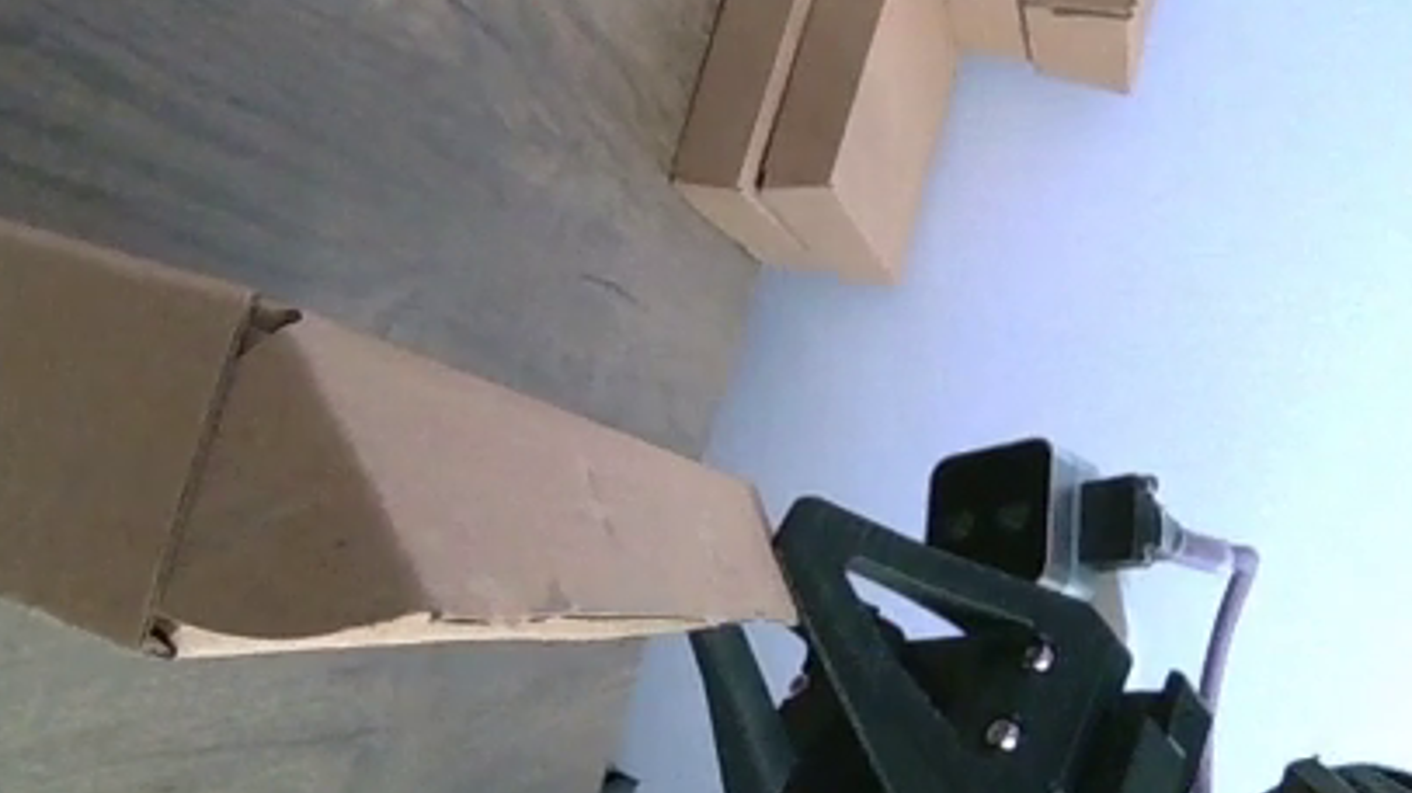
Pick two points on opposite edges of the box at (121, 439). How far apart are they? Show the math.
True span ≈ 3.0 cm
Edges: (70, 621), (168, 273)
Apparent span = √((168 - 70)² + (621 - 273)²) = 362 px
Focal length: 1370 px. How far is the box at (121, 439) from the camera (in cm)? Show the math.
Distance from the camera = focal length · true span / apparent span = 1370 · 3.0 / 362 = 11.4 cm
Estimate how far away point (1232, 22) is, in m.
0.734
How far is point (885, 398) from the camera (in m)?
0.765
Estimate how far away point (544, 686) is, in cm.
60.8
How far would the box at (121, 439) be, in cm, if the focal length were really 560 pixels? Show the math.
Distance from the camera = focal length · true span / apparent span = 560 · 3.0 / 362 = 4.6 cm
